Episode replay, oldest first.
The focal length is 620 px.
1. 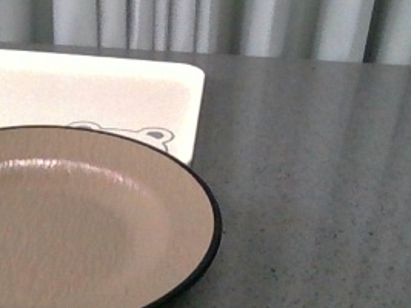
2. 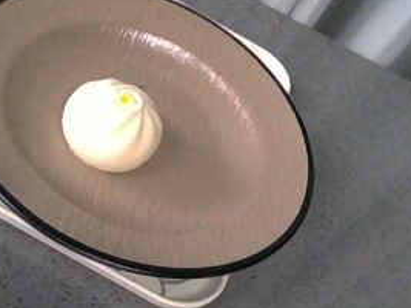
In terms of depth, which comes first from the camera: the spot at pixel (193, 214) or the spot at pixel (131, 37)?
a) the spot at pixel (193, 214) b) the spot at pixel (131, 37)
a) the spot at pixel (193, 214)
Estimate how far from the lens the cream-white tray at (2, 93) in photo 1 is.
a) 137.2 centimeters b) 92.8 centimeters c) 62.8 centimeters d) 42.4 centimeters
c) 62.8 centimeters
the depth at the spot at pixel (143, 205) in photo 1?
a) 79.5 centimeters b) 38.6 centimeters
b) 38.6 centimeters
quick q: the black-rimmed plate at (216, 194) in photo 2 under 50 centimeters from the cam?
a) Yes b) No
a) Yes
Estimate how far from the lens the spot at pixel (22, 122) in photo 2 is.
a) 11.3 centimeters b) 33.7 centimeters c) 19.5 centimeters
b) 33.7 centimeters
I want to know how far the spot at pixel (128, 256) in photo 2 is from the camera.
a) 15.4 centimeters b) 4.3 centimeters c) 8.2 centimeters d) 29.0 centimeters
d) 29.0 centimeters
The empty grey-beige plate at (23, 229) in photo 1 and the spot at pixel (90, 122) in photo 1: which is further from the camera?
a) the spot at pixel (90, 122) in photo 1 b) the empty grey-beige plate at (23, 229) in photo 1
a) the spot at pixel (90, 122) in photo 1
